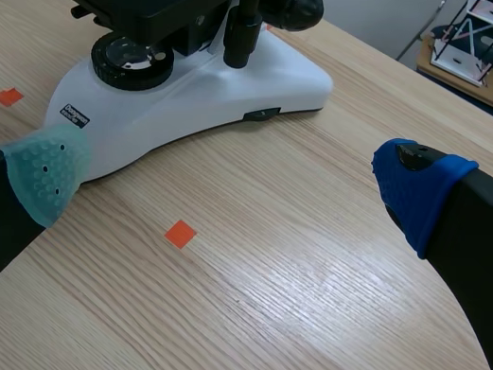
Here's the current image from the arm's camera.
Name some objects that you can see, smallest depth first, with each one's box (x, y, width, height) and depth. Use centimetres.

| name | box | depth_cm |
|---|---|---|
| orange square sticker | [165, 220, 31, 29] | 30.9 |
| white plastic bracket | [431, 40, 53, 46] | 101.9 |

